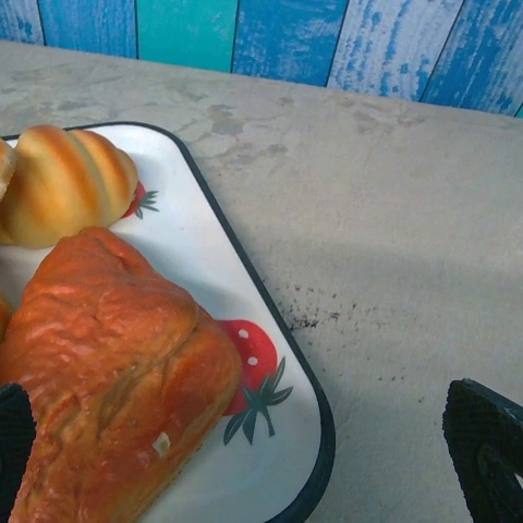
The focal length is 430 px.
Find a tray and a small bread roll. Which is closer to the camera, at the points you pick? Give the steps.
Tray: at (260, 469), depth ≈ 16.6 cm
Small bread roll: at (74, 182), depth ≈ 21.5 cm
Comparison: 16.6 < 21.5
Answer: tray
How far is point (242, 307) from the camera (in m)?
0.214
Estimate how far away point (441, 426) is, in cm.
19.1
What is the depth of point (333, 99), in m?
0.394
